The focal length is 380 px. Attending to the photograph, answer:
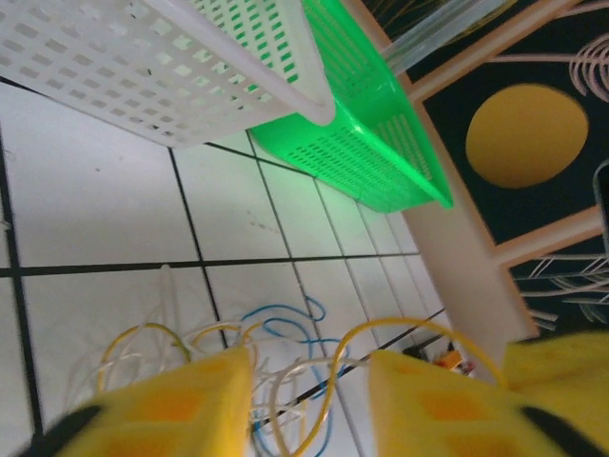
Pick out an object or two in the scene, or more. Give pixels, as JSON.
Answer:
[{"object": "blue strand", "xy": [284, 306]}, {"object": "yellow strand", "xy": [375, 322]}]

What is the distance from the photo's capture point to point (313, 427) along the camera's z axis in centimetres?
25.2

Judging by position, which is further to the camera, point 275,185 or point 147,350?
point 275,185

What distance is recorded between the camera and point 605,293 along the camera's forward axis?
570 mm

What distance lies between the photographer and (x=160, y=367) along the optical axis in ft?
0.602

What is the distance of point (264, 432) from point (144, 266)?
11.6cm

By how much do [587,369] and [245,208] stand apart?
243mm

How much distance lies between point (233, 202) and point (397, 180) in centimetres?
22.1

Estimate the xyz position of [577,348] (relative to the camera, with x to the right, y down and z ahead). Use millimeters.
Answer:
(74, 32, 100)

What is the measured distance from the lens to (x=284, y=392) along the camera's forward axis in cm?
24.4

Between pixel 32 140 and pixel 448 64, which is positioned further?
pixel 448 64

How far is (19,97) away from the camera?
18.5cm

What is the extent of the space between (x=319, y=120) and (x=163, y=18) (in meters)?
0.096

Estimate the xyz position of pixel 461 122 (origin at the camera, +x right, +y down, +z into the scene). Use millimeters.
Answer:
(294, -200, 692)

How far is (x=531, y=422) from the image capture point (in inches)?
2.36

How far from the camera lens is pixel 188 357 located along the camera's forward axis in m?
0.198

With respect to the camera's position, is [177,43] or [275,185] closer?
[177,43]

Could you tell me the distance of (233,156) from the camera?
0.316m
